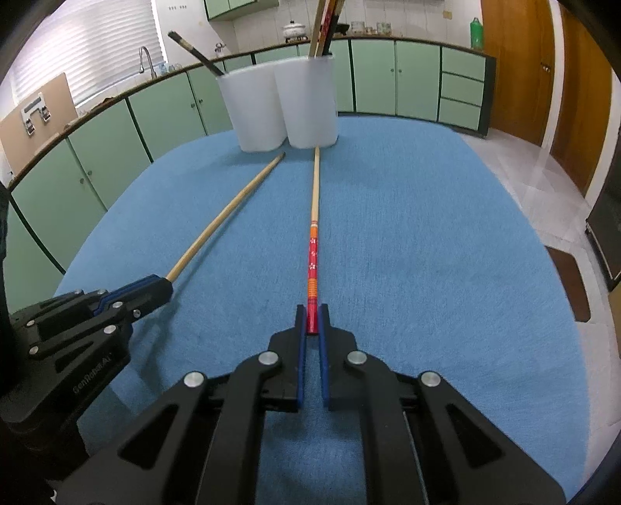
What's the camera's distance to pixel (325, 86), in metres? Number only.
0.225

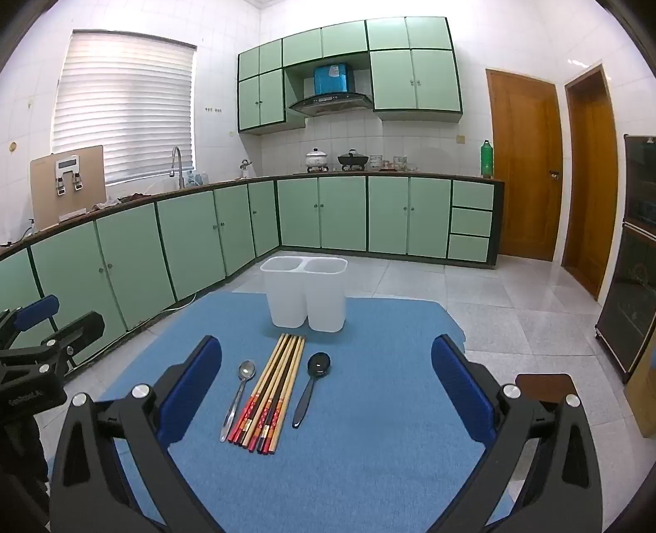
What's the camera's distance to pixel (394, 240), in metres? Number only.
2.214

